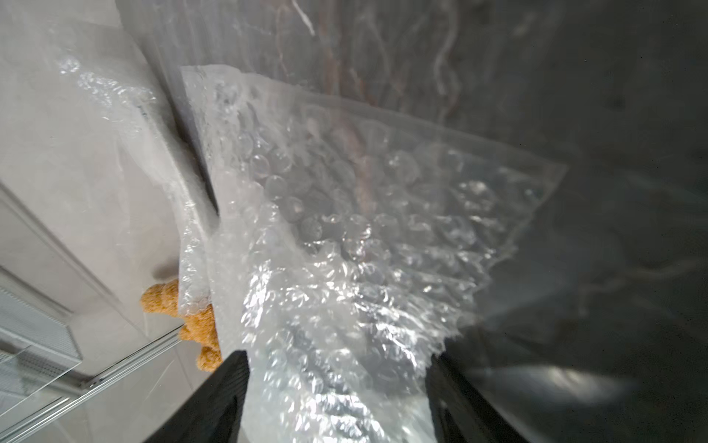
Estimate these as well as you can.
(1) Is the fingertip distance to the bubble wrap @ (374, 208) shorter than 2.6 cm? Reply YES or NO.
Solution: NO
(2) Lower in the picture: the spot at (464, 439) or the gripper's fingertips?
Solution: the spot at (464, 439)
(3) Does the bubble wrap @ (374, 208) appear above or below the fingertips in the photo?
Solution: above
